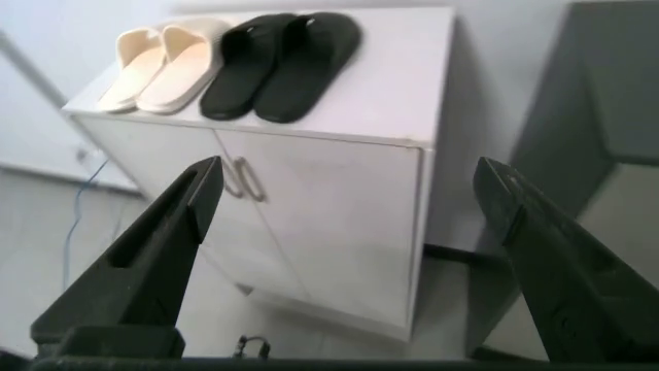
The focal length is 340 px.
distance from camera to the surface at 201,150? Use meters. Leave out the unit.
0.543
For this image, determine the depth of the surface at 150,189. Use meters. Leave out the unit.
0.703
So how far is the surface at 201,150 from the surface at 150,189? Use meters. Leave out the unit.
0.241
